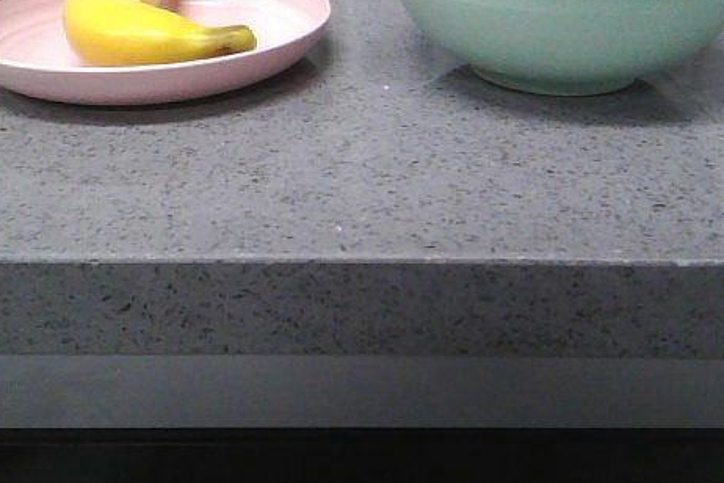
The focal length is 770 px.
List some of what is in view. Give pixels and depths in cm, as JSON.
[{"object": "yellow banana", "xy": [113, 14], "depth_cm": 35.8}, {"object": "pink plate", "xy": [19, 41], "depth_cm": 44.1}]
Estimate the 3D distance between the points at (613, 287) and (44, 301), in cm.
18.9
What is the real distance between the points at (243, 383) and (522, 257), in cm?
11.9
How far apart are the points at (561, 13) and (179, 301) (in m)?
0.19
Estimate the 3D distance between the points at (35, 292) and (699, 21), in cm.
28.1
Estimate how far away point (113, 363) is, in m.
0.29
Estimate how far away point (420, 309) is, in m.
0.26
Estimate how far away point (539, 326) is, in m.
0.26
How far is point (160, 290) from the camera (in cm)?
25.5
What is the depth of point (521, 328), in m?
0.26
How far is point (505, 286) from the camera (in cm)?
25.3
